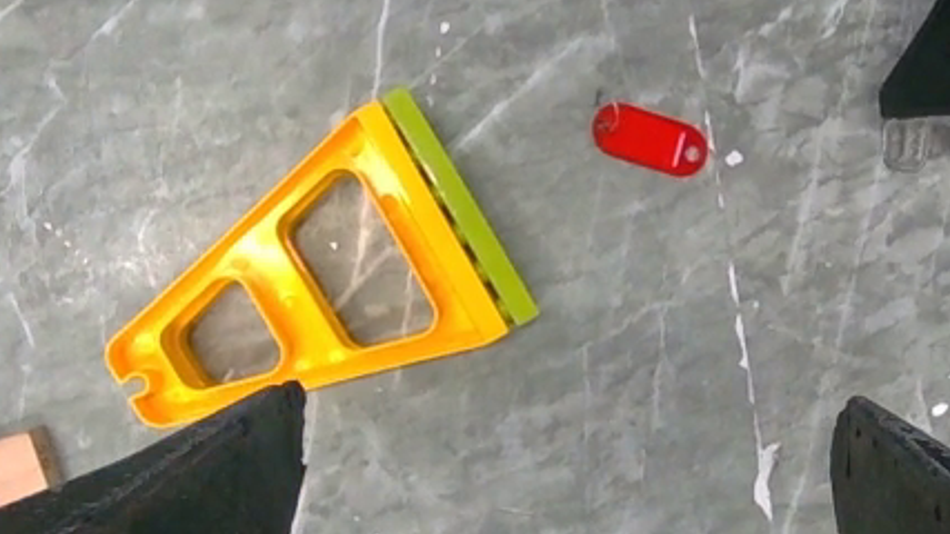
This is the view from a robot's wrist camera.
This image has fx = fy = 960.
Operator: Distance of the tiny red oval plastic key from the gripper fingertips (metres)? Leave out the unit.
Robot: 0.255
